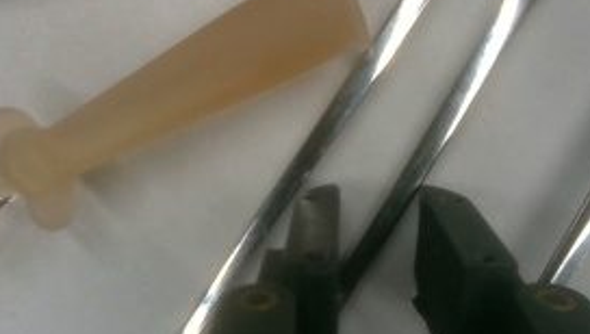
Prompt: What distance separates the steel rods at <441, 135> from the camera?
A) 49 mm
B) 106 mm
Response: B) 106 mm

Prompt: Looking at this photo, what's the depth of the pale beige spoon handle at <191, 79>?
A) 205 mm
B) 102 mm
Response: B) 102 mm

Prompt: Quick one: the surface at <471, 319> nearer the lens than the surface at <42, 118>?
A) Yes
B) No
Response: A) Yes

Prompt: What is the distance between the camera and the surface at <367, 66>?
A) 53 mm
B) 107 mm
C) 217 mm
D) 26 mm
Response: B) 107 mm

Prompt: Give me the depth of the surface at <456, 79>.
A) 182 mm
B) 106 mm
C) 544 mm
D) 315 mm
Response: B) 106 mm

Prompt: which is nearer, the surface at <126, 20> or the surface at <278, 274>
A) the surface at <278, 274>
B) the surface at <126, 20>
Response: A) the surface at <278, 274>

Prompt: Camera-to-surface at <489, 113> range?
A) 37 mm
B) 63 mm
C) 105 mm
D) 176 mm
Response: C) 105 mm

